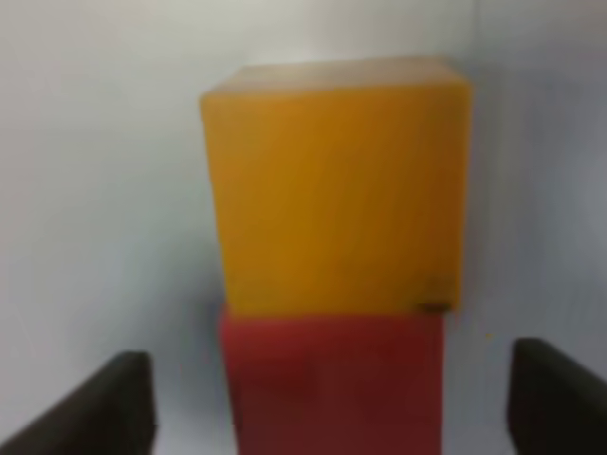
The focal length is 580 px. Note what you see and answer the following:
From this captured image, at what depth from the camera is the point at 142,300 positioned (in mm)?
159

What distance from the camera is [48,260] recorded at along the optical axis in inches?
6.09

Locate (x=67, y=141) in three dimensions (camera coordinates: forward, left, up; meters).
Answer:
(0.142, 0.058, 0.021)

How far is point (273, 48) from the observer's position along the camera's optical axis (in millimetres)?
132

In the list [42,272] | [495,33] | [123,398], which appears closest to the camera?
[123,398]

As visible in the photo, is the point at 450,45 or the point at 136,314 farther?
the point at 136,314

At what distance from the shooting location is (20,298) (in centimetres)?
16.0

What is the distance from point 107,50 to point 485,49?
8.6cm

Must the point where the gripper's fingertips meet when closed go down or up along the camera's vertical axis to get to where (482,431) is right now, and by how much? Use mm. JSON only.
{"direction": "down", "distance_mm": 31}

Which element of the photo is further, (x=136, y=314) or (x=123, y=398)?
(x=136, y=314)

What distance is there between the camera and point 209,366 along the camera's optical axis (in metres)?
0.167

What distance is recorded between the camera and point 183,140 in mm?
141

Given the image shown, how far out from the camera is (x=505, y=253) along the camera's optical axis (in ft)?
0.494

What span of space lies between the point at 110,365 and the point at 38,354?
71mm

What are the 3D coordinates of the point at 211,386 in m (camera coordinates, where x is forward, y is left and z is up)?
(0.169, 0.027, -0.046)

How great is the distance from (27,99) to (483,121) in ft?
0.355

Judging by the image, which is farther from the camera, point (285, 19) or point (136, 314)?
point (136, 314)

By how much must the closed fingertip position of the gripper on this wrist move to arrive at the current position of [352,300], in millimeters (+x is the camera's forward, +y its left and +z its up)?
(-14, -6, 17)

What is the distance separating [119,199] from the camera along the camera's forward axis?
14.7 centimetres

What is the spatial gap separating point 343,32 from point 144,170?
0.058 metres

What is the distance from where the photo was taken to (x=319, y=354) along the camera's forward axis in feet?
0.364

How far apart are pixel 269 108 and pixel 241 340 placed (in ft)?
0.148

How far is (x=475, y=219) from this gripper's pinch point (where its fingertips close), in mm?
58

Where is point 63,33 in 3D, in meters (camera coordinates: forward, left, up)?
(0.132, 0.055, 0.044)

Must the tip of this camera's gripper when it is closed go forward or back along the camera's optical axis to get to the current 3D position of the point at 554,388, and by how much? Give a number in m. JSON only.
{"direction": "back", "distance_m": 0.022}

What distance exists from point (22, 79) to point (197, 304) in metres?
0.070

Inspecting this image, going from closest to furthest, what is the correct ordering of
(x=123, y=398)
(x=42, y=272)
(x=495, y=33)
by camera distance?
(x=123, y=398) < (x=495, y=33) < (x=42, y=272)
